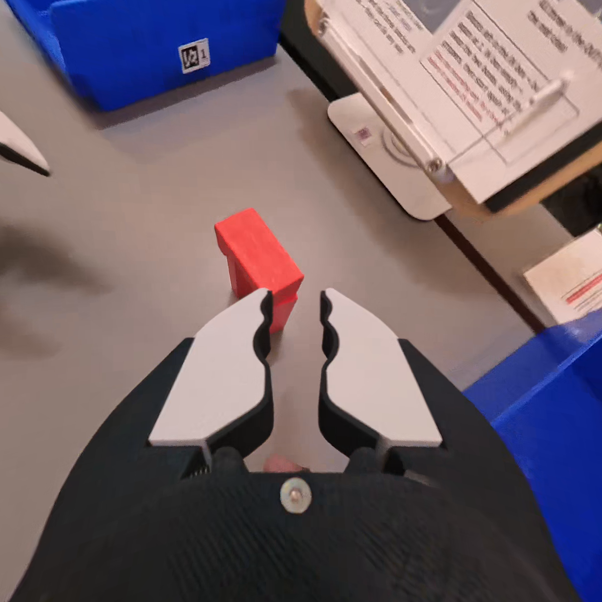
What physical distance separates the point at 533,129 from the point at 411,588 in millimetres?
299

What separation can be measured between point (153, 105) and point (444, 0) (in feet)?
1.078

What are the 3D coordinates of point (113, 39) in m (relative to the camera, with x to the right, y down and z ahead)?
(-0.191, -0.265, 0.277)

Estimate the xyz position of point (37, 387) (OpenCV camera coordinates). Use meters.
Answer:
(-0.226, 0.075, 0.224)

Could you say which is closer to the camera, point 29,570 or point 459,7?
point 29,570

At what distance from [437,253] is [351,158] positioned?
0.174 metres

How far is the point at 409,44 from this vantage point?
25.3 cm

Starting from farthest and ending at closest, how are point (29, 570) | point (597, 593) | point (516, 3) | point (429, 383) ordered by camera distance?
1. point (597, 593)
2. point (516, 3)
3. point (429, 383)
4. point (29, 570)

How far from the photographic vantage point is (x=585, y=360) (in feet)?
1.028

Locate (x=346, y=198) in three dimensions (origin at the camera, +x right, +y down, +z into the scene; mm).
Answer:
(59, -133, 355)

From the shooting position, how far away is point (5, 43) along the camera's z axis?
0.336 metres

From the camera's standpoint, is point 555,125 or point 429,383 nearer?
point 429,383

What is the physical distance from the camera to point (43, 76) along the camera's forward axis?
33.0cm

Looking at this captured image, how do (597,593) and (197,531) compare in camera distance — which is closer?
(197,531)

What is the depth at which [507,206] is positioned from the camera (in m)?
0.238

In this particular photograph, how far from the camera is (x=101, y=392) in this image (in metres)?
0.232

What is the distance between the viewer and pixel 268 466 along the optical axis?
23.6 centimetres

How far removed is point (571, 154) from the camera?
20.8 cm

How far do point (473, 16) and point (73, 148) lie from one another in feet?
1.342

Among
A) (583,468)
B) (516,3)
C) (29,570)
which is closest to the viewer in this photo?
(29,570)

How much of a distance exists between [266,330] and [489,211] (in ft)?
0.815

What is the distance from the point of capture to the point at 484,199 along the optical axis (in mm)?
238

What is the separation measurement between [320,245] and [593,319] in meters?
0.277
